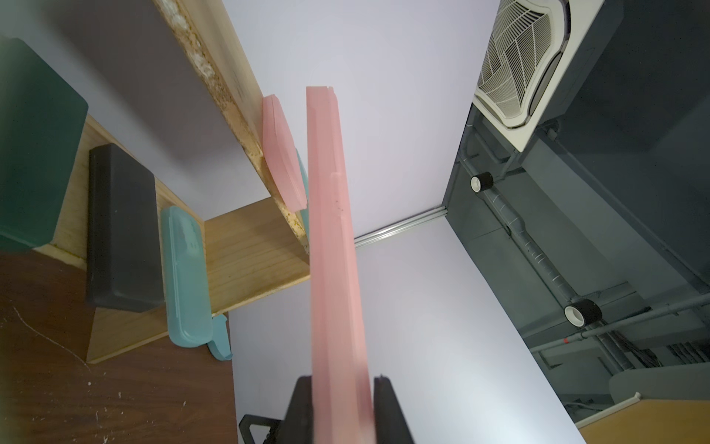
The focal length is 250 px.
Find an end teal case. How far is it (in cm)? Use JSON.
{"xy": [188, 307], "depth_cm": 36.0}
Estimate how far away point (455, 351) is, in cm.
79.0
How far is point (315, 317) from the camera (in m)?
0.092
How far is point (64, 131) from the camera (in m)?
0.253
